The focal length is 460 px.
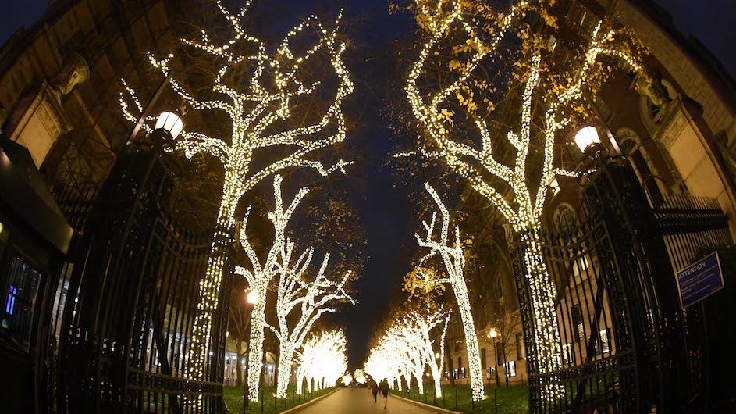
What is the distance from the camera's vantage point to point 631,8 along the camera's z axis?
17.1 metres

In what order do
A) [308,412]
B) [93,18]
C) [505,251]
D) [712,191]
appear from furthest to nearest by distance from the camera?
1. [505,251]
2. [308,412]
3. [93,18]
4. [712,191]

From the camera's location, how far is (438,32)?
11.5 m

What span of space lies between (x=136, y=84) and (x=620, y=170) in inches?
761

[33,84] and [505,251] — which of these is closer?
[33,84]

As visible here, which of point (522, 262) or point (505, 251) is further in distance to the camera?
point (505, 251)

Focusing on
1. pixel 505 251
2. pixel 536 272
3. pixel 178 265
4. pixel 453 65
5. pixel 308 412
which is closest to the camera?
pixel 178 265

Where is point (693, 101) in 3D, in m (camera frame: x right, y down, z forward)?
(10.69, -3.47, 14.96)

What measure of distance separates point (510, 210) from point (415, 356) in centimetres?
2570

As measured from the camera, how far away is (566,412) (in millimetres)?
7211

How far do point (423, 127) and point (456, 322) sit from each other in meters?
48.5

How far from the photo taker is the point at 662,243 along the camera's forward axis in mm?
6312

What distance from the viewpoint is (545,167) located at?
1117 centimetres

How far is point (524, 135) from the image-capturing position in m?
11.4

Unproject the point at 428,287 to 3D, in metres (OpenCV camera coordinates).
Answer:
(2.60, 3.50, 19.75)

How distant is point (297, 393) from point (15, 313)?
28.8 m

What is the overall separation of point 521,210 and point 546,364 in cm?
350

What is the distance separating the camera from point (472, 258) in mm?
37906

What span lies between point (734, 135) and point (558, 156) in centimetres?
1017

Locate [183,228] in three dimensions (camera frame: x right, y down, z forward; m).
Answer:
(-2.86, 0.33, 7.08)

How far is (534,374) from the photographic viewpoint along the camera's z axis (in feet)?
28.0

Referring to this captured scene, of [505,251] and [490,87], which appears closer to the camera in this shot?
[490,87]

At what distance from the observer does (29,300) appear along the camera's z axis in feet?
20.7
